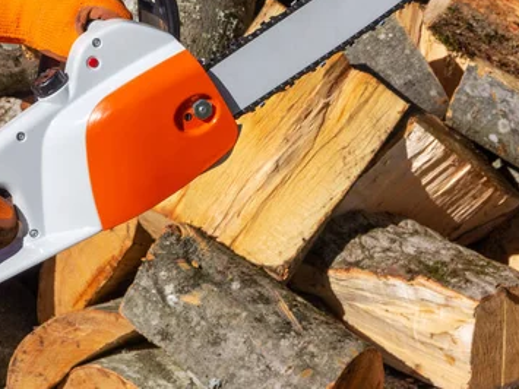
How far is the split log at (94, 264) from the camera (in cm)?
284.0
